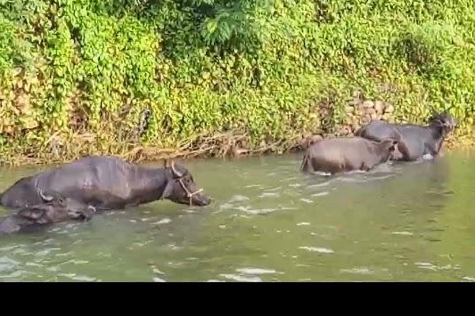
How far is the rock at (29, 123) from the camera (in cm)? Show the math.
Edge pixels: (21, 123), (39, 123)
Actual span: about 31.6 cm
Span in pixels = 39 - 21 = 18 px
Focal length: about 740 px
Depth = focal length * actual span / span in pixels = 740 * 31.6 / 18 = 1299.1 cm
